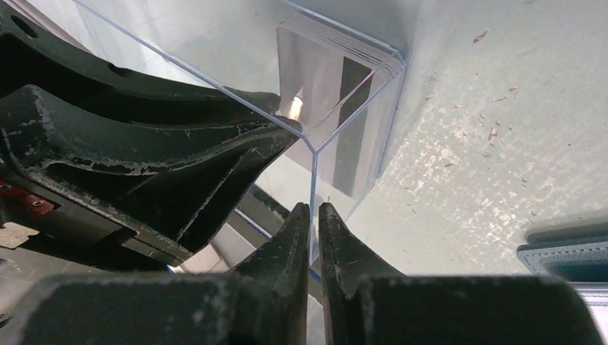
Tell me whether the point at (563, 18) is closer to the camera than the point at (171, 265). Write 1 for yes and 0 for no.
=> 1
which one closer to camera, the point at (307, 191) or the point at (348, 108)?
=> The point at (348, 108)
How far into the scene is the point at (415, 179), counting from the camera?
=> 7.3 inches
Which is farther from the spot the photo was taken from, the point at (556, 224) or the point at (518, 93)?
=> The point at (556, 224)
How far would I have to move to get from the point at (556, 224) to the point at (415, 179) in a straight line?
=> 2.5 inches
